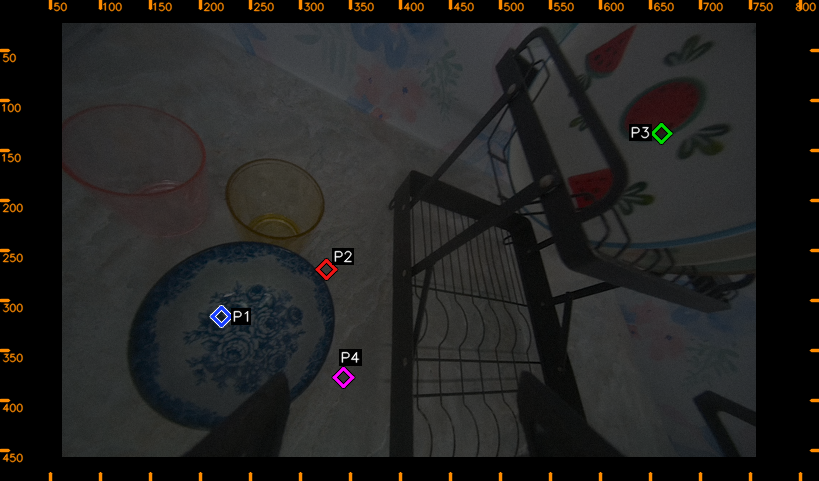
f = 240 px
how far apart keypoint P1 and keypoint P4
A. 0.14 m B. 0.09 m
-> A.
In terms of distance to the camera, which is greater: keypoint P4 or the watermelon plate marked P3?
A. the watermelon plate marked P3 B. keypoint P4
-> B.
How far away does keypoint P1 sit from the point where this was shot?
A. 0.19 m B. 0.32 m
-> A.
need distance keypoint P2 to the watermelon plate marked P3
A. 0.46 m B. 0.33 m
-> B.
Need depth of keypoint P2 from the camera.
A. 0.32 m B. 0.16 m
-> A.
